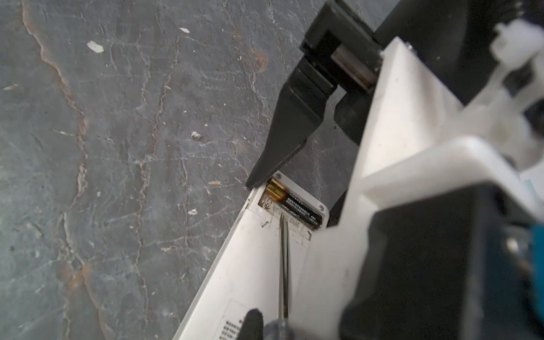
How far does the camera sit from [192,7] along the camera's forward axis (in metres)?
0.204

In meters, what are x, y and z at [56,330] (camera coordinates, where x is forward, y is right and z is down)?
(0.107, -0.087, 0.061)

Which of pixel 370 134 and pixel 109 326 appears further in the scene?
pixel 109 326

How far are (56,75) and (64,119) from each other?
25 mm

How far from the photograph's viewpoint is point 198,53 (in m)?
0.191

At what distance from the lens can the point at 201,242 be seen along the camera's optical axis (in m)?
0.144

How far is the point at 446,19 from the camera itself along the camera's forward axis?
0.087 metres

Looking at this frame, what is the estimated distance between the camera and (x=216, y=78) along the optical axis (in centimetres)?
19.0

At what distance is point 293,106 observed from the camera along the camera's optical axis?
0.110 metres

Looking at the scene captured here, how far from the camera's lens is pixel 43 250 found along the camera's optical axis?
0.114 m

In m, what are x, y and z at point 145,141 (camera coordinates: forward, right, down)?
(0.151, -0.071, -0.015)

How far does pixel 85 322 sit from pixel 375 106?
5.49 inches

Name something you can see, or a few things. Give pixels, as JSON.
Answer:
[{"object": "clear-handled screwdriver", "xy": [283, 264]}]

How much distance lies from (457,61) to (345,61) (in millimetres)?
38

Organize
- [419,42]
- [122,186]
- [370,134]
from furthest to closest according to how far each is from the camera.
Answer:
1. [122,186]
2. [419,42]
3. [370,134]

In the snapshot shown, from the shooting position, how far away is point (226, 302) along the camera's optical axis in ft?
0.451

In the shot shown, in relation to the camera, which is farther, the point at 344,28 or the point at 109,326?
the point at 109,326

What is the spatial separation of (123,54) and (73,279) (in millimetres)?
121
